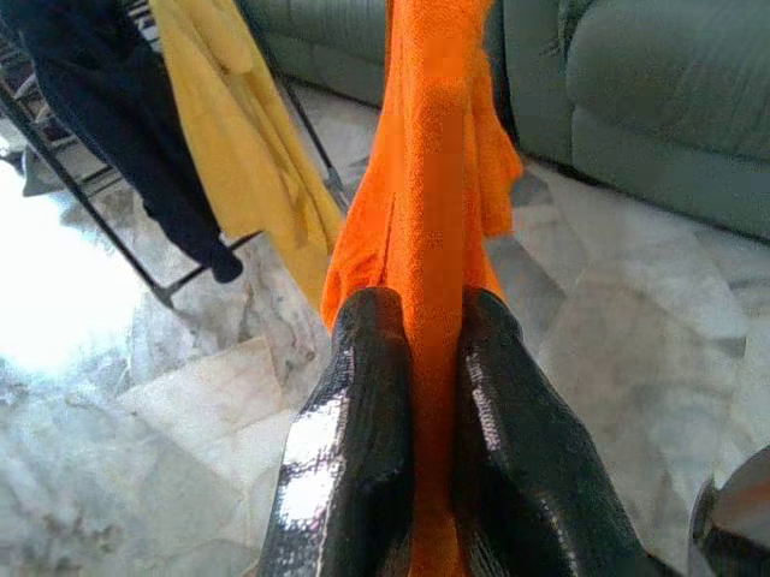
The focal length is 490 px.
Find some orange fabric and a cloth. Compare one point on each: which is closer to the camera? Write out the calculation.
Orange fabric: at (445, 165), depth: about 7.5 cm
Cloth: at (102, 81), depth: about 49.4 cm
Depths: 7.5 < 49.4
Answer: orange fabric
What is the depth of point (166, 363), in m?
1.06
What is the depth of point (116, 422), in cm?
97.9
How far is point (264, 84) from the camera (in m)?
0.67
